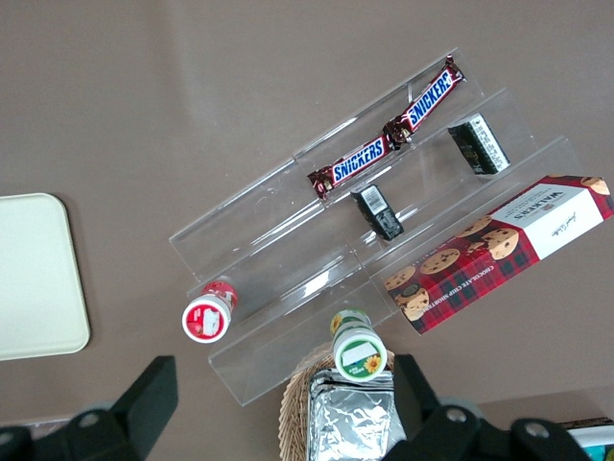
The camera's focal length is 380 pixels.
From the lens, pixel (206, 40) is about 0.558 m away.
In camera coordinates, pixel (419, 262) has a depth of 0.494 m.
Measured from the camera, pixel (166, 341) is 0.610 m away.
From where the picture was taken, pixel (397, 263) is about 0.565 m away.
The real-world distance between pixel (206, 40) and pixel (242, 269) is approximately 0.341 m.
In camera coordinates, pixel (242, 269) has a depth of 0.589 m.
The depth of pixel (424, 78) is 0.563 m.
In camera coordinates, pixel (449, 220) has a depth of 0.573 m.
